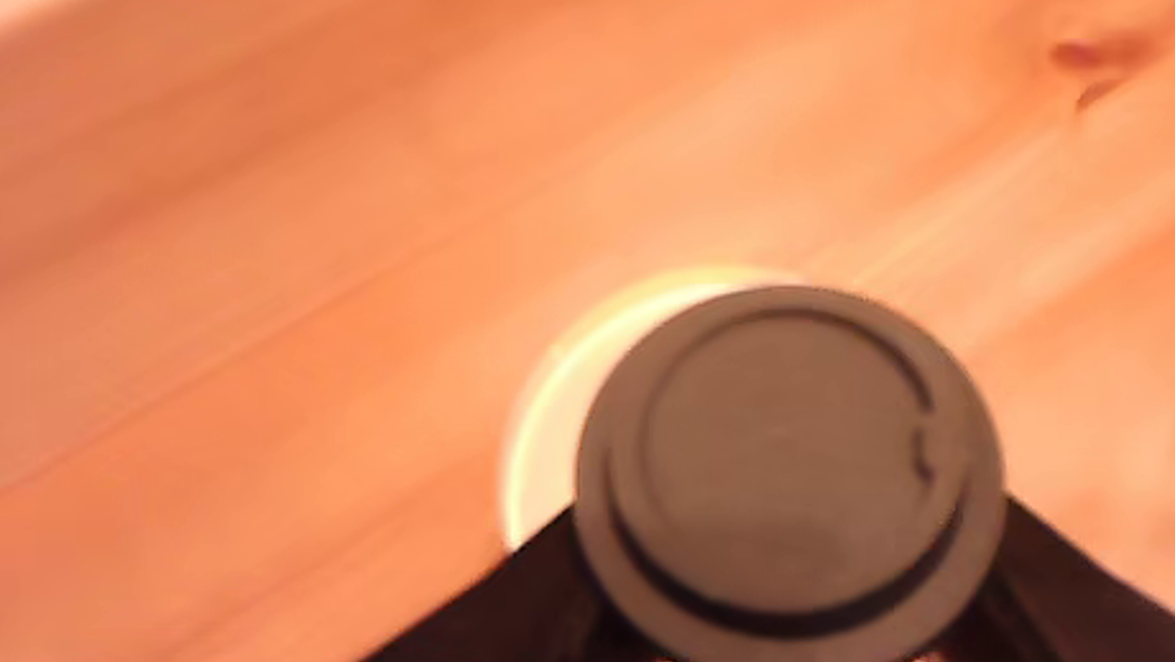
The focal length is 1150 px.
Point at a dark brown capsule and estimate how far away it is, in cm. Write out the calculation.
Position in the image: (788, 471)
Edge pixels: (637, 338), (935, 636)
Size in the image = sqrt((935 - 637)**2 + (636 - 338)**2) = 421 px
Actual size ~ 3.3 cm
Distance from the camera = focal length * actual size / size in the image = 1150 * 3.3 / 421 = 9.0 cm
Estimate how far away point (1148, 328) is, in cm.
31.3
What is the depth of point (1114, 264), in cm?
32.6
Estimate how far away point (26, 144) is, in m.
0.27
